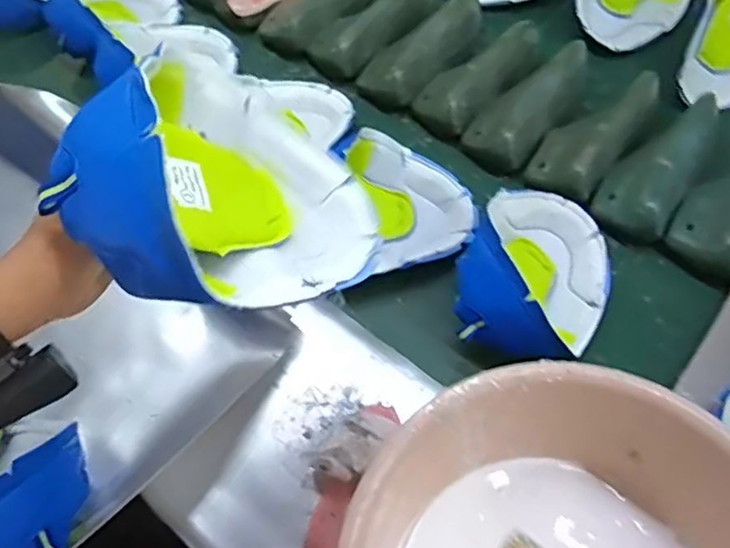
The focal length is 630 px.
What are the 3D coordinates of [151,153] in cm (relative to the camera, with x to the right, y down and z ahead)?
(-10.4, -5.9, 30.8)

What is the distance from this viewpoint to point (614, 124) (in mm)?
758

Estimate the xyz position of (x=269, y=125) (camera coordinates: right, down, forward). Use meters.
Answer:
(-0.069, -0.107, 0.455)

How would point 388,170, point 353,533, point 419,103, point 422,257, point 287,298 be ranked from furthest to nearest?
1. point 419,103
2. point 388,170
3. point 422,257
4. point 353,533
5. point 287,298

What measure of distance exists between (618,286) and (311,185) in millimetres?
407

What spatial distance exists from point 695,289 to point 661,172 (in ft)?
0.459

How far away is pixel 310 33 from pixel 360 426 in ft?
2.023

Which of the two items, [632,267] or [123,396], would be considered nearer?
[123,396]

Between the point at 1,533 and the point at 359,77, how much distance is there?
0.699 meters

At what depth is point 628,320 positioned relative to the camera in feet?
2.217

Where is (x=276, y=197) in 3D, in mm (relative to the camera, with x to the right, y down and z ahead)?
(-60, -52, 426)

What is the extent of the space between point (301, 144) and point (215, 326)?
25.0 cm

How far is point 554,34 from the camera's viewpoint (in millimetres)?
980

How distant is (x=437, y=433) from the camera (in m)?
0.467

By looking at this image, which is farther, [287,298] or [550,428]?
[550,428]

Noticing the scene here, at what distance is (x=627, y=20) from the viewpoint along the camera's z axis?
37.29 inches

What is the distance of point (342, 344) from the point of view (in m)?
0.633

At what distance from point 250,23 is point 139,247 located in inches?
30.49

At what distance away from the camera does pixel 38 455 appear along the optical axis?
46.4 centimetres

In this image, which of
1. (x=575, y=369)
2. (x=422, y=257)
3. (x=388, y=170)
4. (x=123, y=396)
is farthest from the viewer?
(x=388, y=170)

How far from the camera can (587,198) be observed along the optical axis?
74.6 centimetres

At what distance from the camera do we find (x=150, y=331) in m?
0.649

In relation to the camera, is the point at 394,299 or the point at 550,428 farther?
the point at 394,299
